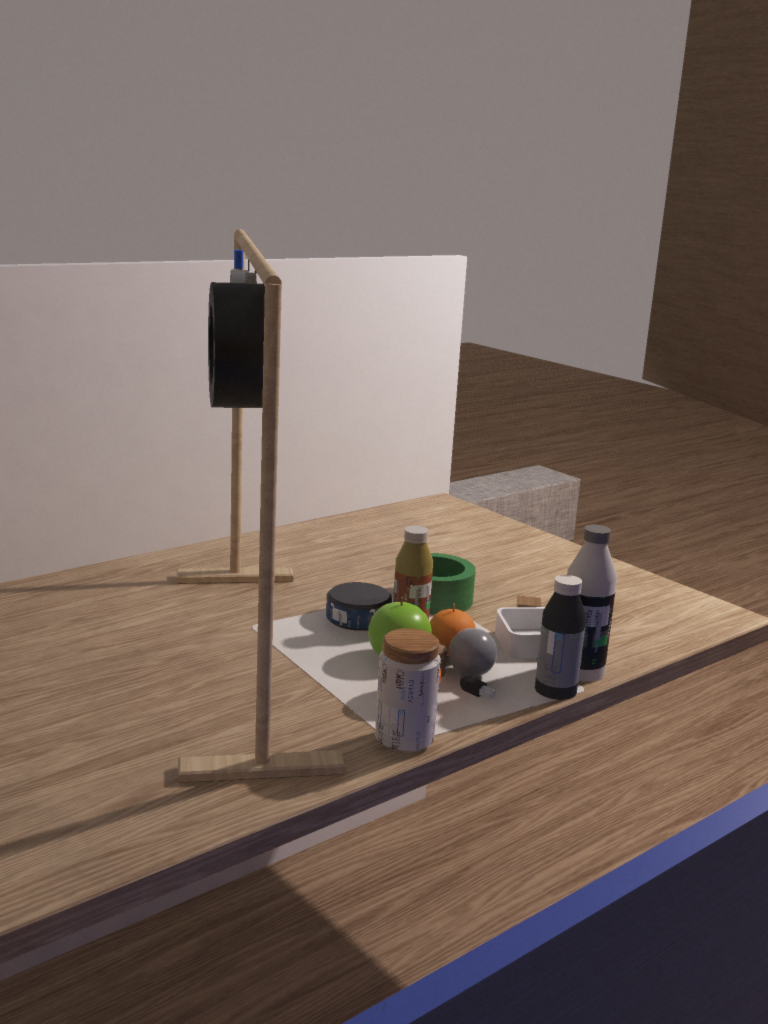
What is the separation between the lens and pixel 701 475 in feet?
15.052

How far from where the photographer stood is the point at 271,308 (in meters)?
0.921

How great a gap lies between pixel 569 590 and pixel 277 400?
17.12 inches

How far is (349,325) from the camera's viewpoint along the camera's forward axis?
5.691 ft

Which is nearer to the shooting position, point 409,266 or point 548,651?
point 548,651

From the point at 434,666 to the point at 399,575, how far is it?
0.292 meters

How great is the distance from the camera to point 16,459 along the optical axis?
1441 mm

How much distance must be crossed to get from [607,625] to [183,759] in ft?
1.683

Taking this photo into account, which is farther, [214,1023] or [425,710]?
[214,1023]

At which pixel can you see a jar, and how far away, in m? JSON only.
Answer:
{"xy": [407, 690], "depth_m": 1.085}

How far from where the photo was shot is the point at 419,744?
1.108 meters

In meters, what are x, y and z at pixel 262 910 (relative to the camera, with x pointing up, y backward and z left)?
(-0.666, -1.836, 0.203)

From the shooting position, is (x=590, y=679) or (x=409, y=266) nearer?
(x=590, y=679)

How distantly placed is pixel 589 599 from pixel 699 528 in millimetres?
2800

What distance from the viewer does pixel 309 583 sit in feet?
5.028

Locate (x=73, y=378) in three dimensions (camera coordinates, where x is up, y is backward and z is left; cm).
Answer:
(17.7, -146.1, 41.3)

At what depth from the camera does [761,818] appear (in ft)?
2.486

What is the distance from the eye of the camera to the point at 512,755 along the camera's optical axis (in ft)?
7.731
